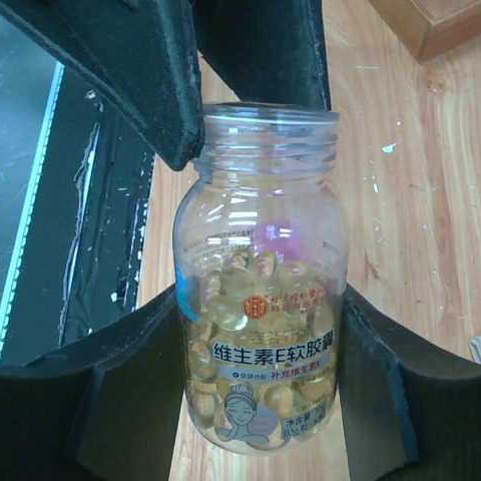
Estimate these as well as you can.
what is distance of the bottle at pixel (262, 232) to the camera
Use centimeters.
9.0 cm or so.

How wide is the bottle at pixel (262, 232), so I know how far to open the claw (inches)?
Around 1.8 in, I'd say.

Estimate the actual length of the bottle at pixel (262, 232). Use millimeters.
Somewhere around 94 mm.

